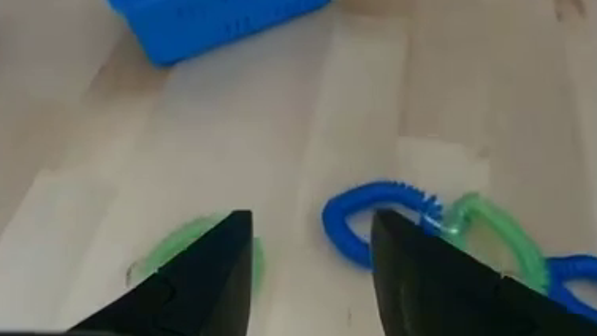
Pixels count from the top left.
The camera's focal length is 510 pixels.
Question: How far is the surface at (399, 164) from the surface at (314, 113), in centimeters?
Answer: Approx. 5.7 centimeters.

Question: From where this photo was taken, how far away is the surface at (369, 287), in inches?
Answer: Approx. 9.1 inches.

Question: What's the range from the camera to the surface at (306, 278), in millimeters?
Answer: Approx. 233 millimeters.

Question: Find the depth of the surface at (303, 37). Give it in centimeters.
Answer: Approx. 33.3 centimeters.

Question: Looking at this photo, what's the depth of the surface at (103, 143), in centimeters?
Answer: Approx. 28.3 centimeters.

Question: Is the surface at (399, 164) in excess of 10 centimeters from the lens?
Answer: Yes.

